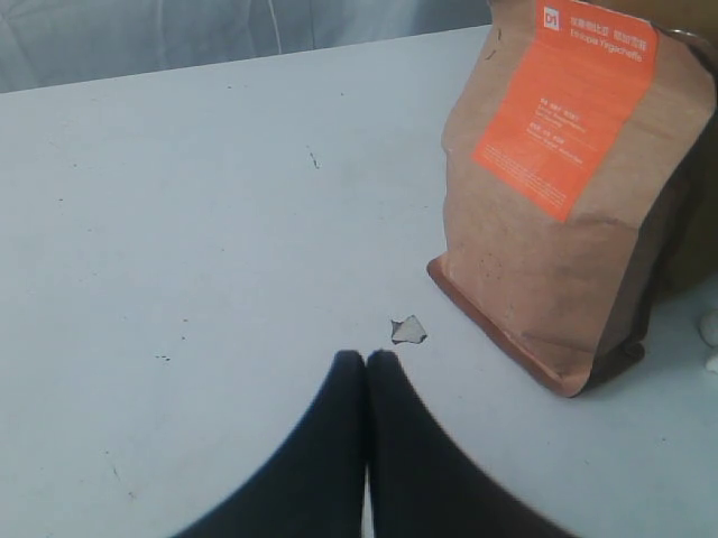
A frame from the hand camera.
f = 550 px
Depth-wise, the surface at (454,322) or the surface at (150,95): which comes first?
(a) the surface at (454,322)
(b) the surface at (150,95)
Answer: (a)
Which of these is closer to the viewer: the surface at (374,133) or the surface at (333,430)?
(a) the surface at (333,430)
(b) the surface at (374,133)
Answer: (a)
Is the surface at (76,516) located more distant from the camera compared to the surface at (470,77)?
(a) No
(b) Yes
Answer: (a)
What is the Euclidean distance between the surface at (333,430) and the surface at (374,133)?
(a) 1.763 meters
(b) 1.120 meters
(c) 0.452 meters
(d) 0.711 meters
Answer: (c)
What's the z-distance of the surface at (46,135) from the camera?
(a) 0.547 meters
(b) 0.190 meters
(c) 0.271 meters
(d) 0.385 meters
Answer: (a)
